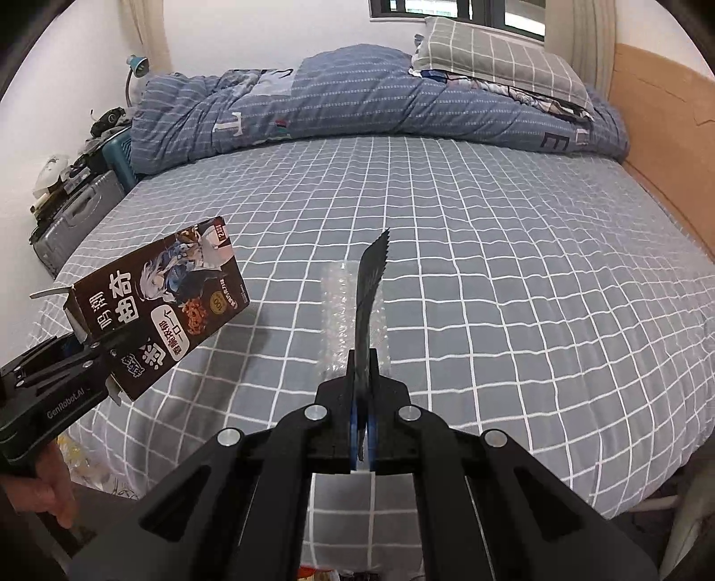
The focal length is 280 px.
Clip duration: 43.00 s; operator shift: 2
nearer the camera? the spot at (427,376) or the spot at (288,73)
spot at (427,376)
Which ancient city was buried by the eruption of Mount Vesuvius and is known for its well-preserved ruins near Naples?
Pompeii
Let me know the depth of the spot at (379,321). Report lengths in cm. Digits only.
30.5
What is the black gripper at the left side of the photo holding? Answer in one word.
Box
Give me the range from the camera to the spot @ (369,295). Report lengths in cm. Digits only.
9.7
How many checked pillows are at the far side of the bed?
One
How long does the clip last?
The clip lasts 43.00 seconds.
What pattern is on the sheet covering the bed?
White grid lines
